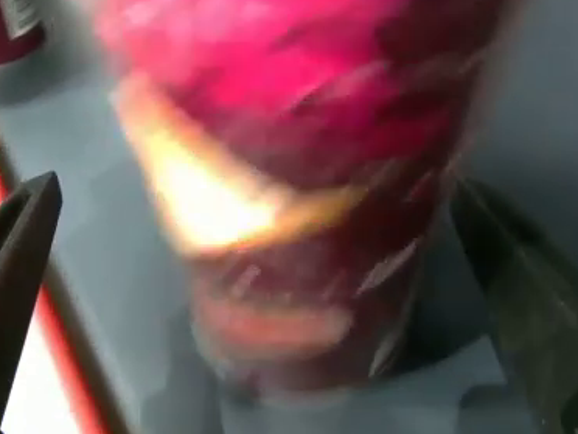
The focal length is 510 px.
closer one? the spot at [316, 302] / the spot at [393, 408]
The spot at [316, 302].
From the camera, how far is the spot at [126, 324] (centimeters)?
Approx. 17.7 centimetres.
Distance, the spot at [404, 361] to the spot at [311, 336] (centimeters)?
Approx. 6.2 centimetres.
